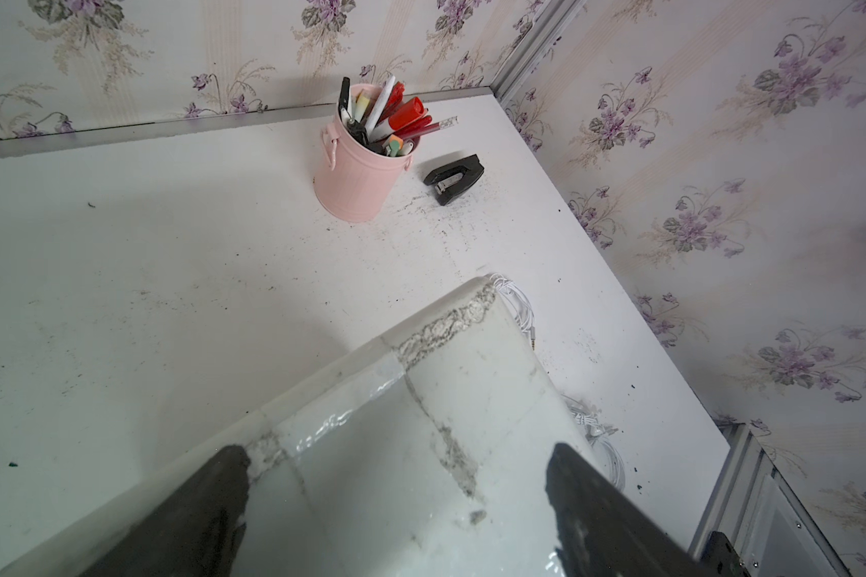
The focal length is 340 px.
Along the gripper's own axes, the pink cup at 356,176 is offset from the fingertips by 4.1 centimeters to the left, 0.4 centimeters up and 30.2 centimeters forward.
